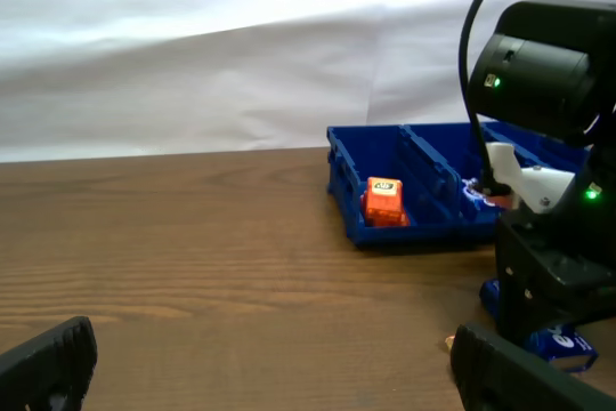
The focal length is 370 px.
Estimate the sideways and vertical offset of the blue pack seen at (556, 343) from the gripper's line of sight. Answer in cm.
Right 19.6cm and down 12.7cm
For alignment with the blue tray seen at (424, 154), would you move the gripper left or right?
Right
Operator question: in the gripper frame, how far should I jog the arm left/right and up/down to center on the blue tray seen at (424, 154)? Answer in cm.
Right 15.2cm and down 5.5cm
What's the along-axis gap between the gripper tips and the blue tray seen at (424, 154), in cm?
About 32.4cm
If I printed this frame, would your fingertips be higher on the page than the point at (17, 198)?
No
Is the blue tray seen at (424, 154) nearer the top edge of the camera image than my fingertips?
Yes
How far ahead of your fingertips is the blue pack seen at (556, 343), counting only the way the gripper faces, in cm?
About 13.0cm
